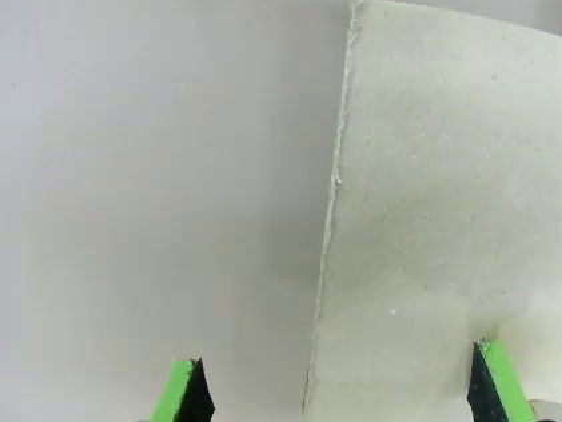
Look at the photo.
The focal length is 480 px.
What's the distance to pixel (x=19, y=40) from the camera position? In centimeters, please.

roughly 28.3 cm

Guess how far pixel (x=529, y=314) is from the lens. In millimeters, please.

roughly 126 mm

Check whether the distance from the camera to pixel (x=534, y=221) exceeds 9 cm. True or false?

true

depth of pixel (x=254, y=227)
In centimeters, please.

roughly 28.0 cm

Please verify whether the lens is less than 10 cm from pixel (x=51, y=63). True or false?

false

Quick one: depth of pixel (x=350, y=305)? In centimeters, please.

roughly 12.9 cm

